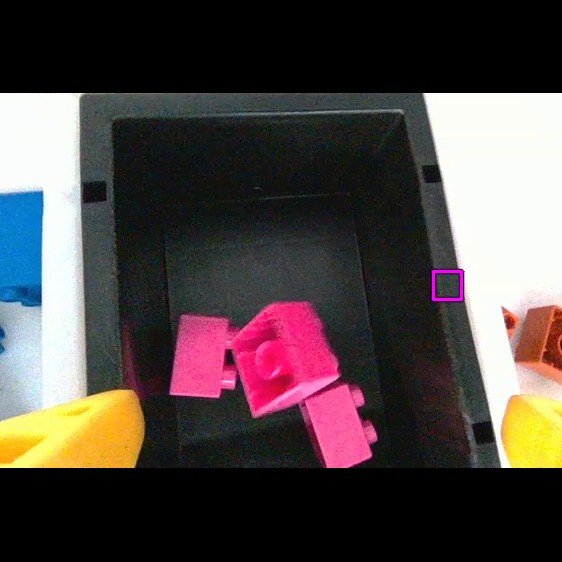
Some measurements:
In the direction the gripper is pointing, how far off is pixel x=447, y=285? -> About 5.1 centimetres
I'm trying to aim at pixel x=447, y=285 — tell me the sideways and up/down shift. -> 4.3 centimetres to the right, 0.7 centimetres up
